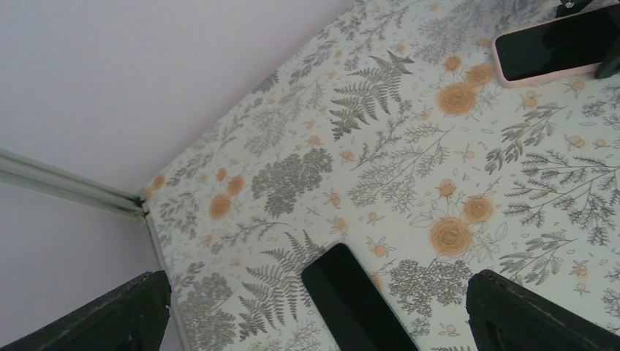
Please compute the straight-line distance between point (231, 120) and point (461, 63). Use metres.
The direct distance between point (231, 120) and point (461, 63) works out to 0.364 m.
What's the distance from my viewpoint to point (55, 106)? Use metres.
The range from the camera to point (55, 106) is 0.418 m.
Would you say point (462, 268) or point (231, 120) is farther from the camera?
Of the two, point (462, 268) and point (231, 120), the farther is point (231, 120).
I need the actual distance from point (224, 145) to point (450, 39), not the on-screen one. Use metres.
As the crow flies, point (224, 145) to point (450, 39) is 0.375 m.
